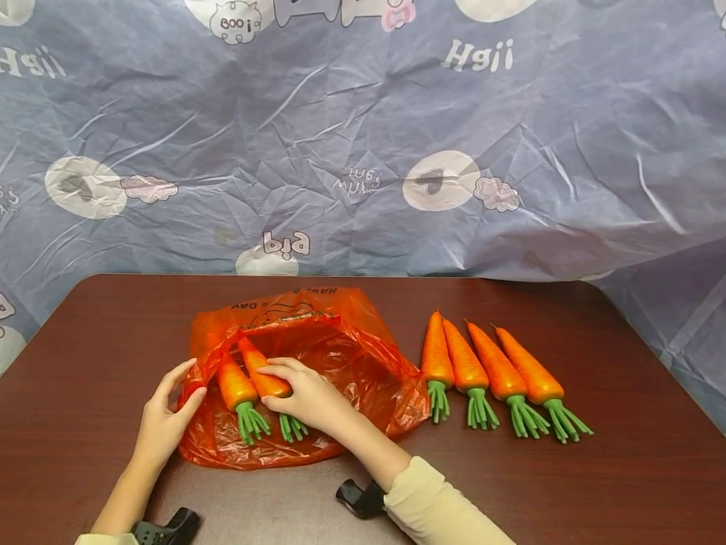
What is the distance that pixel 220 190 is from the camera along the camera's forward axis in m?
0.612

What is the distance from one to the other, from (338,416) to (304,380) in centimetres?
5.8

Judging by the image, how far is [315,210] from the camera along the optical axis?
67.1 cm

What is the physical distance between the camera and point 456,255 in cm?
74.4

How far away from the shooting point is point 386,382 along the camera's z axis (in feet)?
1.738

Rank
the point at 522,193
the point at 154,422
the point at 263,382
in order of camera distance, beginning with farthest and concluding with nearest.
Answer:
the point at 522,193 → the point at 263,382 → the point at 154,422

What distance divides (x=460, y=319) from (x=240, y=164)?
1.562 feet

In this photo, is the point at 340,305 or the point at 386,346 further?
the point at 340,305

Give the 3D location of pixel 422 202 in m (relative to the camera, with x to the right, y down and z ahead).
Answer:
(0.110, -0.146, 0.700)

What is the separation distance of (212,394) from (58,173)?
0.486 meters

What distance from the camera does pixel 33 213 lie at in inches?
21.57

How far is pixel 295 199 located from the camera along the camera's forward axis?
0.649 meters

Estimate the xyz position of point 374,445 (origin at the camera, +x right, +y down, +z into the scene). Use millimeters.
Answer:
(11, 197, 374)

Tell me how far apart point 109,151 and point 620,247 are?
0.751m

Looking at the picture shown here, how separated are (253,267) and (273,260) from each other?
0.173 feet

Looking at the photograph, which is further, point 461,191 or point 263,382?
point 461,191

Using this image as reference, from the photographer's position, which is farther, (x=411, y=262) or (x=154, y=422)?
(x=411, y=262)

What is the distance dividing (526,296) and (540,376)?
0.238m

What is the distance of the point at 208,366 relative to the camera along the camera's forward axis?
17.13 inches

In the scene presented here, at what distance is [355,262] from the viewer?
79.5 cm

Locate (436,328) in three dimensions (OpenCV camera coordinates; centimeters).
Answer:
(11.3, 9.7, 58.7)

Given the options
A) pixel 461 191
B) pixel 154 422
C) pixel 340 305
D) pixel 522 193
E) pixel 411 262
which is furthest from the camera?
pixel 411 262

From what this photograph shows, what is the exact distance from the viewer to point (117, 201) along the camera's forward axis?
59.0 centimetres
